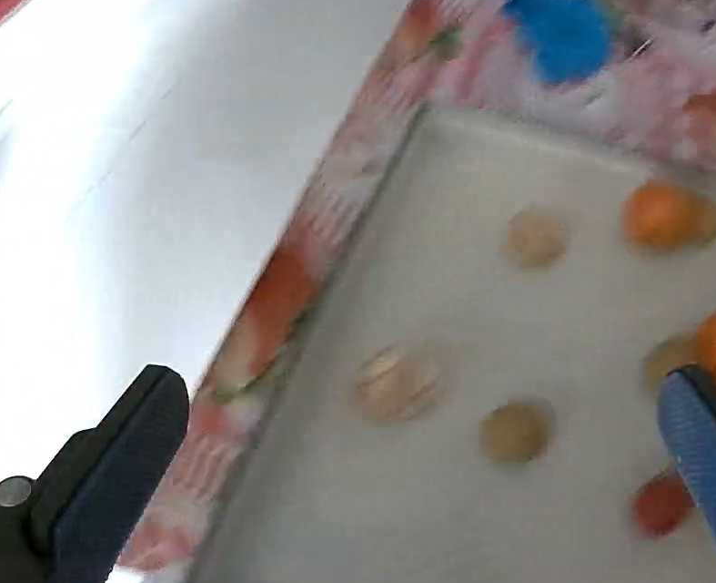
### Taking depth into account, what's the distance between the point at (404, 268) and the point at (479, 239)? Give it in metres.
It's about 0.044 m.

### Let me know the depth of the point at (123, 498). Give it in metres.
The point at (123, 498) sits about 0.085 m away.

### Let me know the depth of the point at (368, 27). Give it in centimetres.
About 135.8 cm from the camera.

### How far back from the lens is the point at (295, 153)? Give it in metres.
It's 1.135 m away.

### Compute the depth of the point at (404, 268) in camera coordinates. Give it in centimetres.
That's 28.8 cm.

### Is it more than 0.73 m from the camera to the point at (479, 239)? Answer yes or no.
No

